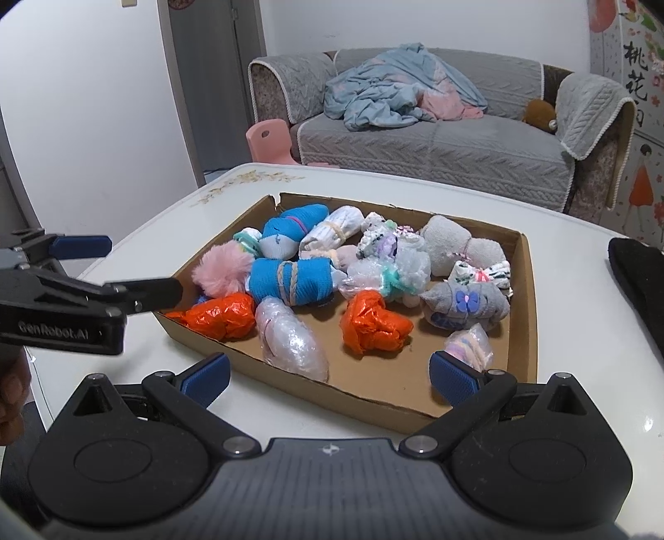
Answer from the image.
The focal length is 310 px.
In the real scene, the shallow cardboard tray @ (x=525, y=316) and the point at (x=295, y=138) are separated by 129.4cm, point to point.
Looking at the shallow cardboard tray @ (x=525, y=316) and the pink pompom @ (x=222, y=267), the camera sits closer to the shallow cardboard tray.
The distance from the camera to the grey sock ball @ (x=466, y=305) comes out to 22.9cm.
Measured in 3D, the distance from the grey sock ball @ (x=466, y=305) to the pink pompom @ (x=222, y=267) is 21.9cm.
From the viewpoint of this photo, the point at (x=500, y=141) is 95.1cm away.
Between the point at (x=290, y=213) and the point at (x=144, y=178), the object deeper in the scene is the point at (x=144, y=178).
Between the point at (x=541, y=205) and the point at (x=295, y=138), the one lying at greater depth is the point at (x=295, y=138).
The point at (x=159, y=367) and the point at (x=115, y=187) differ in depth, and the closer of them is the point at (x=159, y=367).
